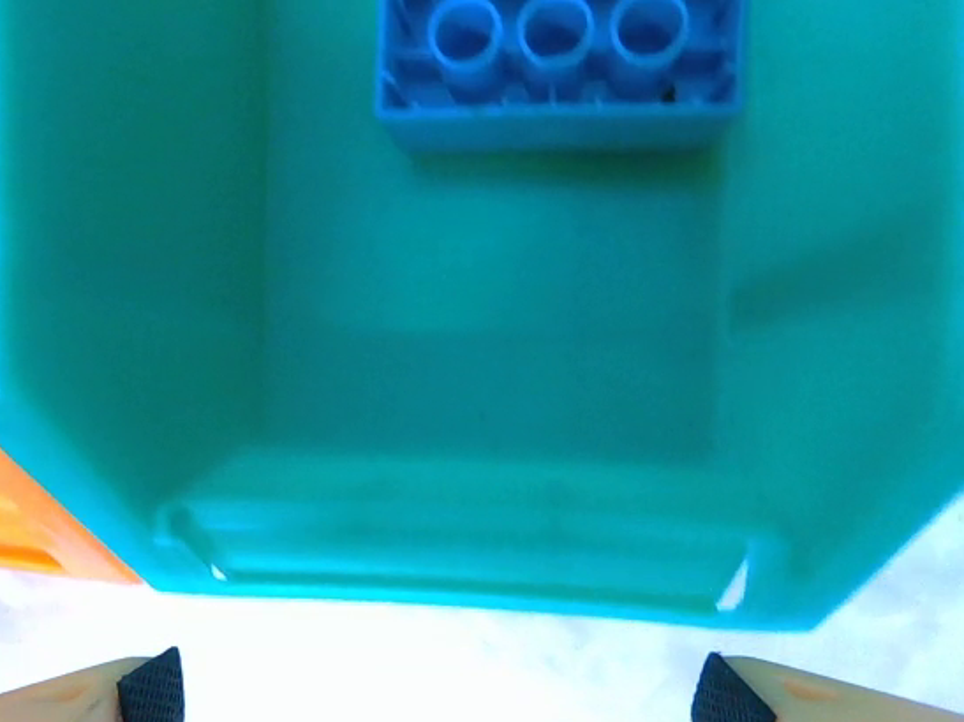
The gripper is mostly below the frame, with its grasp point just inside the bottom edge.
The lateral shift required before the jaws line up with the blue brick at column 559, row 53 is 23 millimeters to the right.
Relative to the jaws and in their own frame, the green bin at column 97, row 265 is 48 millimeters to the left, 51 millimeters up and 30 millimeters forward.
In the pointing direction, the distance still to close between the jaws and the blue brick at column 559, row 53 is 75 millimeters.
